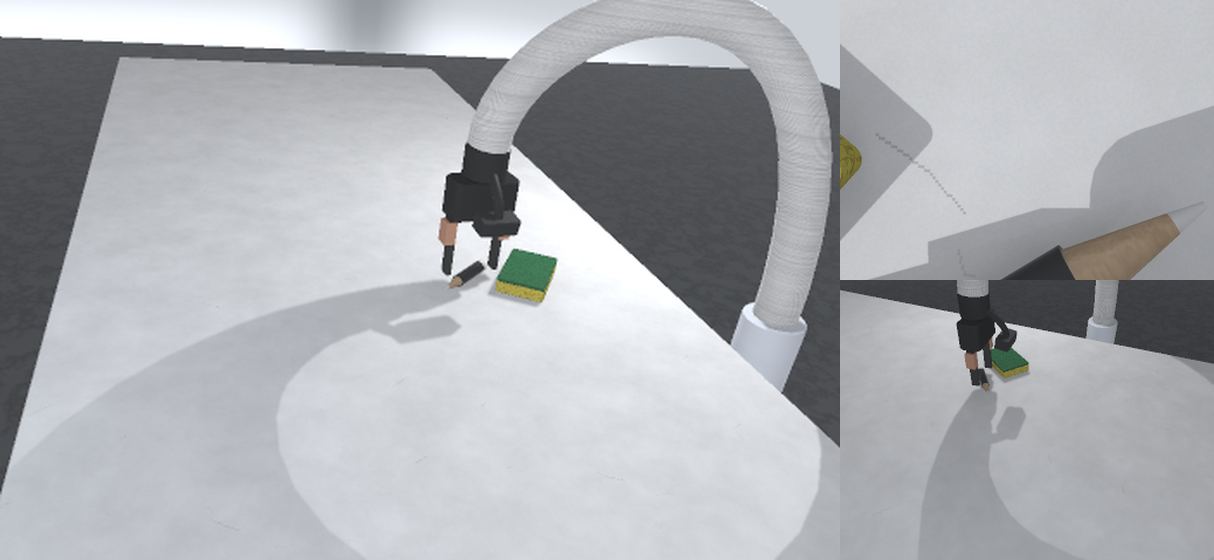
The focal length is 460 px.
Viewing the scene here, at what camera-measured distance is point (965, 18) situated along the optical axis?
0.11 metres

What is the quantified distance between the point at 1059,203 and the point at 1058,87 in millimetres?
28

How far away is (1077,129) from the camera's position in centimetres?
11.2

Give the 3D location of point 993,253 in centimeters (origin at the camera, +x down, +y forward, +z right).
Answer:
(2.9, 11.5, -0.9)

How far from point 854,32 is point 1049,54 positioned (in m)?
0.04

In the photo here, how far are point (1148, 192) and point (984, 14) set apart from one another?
0.06 m

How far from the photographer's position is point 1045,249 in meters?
0.12

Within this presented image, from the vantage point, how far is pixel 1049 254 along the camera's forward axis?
10.6 centimetres

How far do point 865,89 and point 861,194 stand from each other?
25 mm

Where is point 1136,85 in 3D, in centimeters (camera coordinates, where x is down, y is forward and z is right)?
(-1.3, 11.1, 2.6)

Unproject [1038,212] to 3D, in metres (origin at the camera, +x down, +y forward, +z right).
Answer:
(0.018, 0.114, 0.003)

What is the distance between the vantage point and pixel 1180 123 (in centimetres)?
11.3

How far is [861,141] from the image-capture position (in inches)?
4.29

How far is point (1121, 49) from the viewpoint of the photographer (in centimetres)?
11.0

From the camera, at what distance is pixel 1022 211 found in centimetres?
11.4

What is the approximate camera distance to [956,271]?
11.5 centimetres
